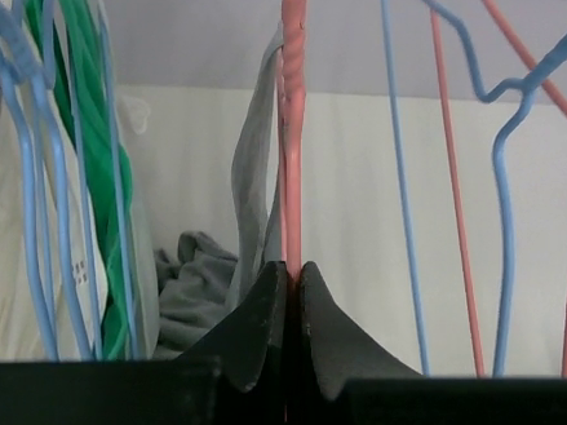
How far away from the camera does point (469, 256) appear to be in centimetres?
62.5

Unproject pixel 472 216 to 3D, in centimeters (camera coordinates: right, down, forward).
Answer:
(24.6, 0.5, 65.3)

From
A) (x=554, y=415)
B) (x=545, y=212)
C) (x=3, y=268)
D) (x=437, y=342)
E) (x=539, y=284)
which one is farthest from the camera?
(x=545, y=212)

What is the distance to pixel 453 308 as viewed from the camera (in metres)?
0.596

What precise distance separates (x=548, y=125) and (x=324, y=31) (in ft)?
1.234

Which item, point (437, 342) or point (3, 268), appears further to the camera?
point (437, 342)

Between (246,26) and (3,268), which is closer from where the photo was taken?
(3,268)

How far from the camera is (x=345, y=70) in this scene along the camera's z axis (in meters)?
0.666

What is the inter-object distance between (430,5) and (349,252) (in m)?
0.294

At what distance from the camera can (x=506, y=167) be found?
2.276 ft

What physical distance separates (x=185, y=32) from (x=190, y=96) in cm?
10.1

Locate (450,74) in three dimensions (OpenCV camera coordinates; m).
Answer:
(0.227, -0.188, 0.682)

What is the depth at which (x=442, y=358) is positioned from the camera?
1.863 ft

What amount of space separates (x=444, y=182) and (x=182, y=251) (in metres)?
0.354

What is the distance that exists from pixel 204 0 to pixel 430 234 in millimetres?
386

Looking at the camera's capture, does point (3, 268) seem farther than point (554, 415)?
Yes

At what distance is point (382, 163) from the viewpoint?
67.1cm

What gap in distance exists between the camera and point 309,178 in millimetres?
647

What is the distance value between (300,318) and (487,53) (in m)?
0.648

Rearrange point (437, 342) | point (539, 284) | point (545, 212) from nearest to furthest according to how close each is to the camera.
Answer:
1. point (437, 342)
2. point (539, 284)
3. point (545, 212)

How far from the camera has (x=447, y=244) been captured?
0.631 metres

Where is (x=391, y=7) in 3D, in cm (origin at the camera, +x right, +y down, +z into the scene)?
(12.4, -23.5, 57.3)

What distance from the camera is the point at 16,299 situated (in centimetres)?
39.4
